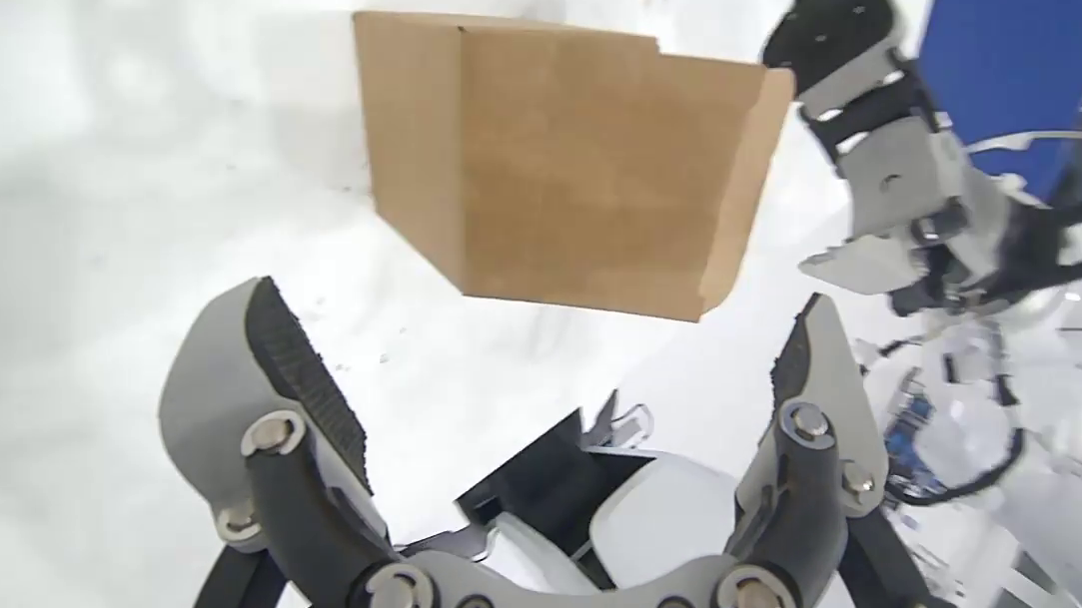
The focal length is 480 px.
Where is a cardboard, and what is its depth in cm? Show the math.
Pixel: (548, 164)
Endpoints: (544, 301), (576, 28)
Apparent span = √((576 − 544)² + (301 − 28)²) = 275 px
True span ≈ 7.9 cm
Distance from the camera = focal length × true span ÷ apparent span = 480 × 7.9 ÷ 275 = 13.8 cm
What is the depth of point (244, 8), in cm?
14.8
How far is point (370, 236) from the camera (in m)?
0.214
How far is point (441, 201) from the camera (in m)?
0.152
